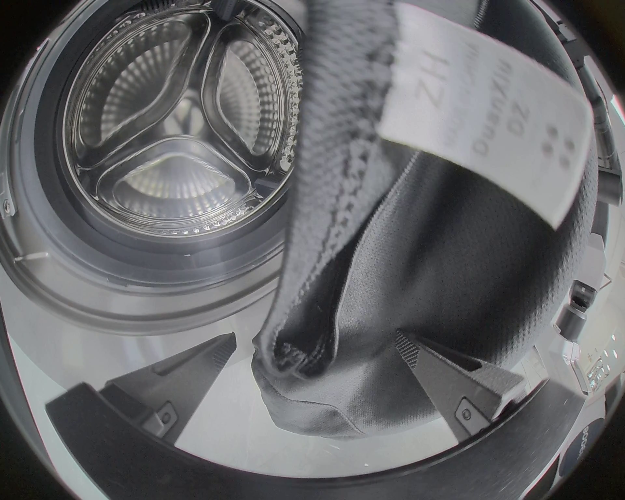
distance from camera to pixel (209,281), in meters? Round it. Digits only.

0.17

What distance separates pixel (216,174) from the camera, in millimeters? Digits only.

372

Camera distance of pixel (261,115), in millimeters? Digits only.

351

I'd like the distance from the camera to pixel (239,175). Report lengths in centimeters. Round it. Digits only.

41

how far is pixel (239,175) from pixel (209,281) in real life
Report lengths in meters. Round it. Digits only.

0.35

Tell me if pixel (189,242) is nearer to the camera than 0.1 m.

No.

